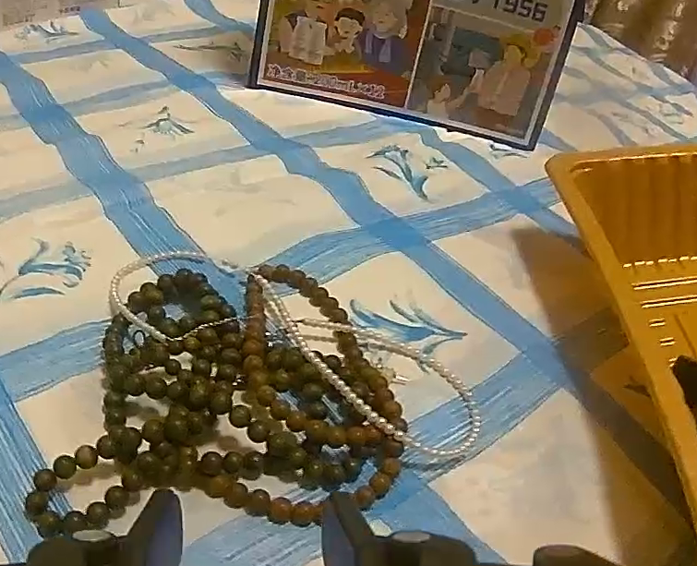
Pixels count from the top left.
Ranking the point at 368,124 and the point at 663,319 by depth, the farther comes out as the point at 368,124.
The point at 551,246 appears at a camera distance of 40.6 centimetres.
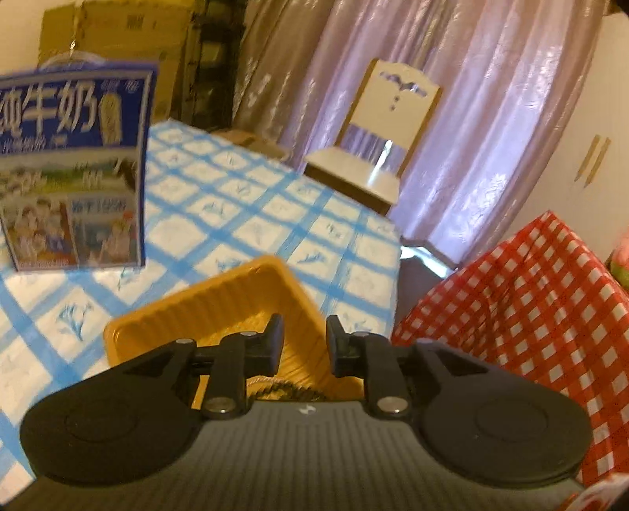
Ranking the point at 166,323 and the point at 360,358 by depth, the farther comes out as the point at 166,323.
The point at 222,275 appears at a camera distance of 30.2 centimetres.
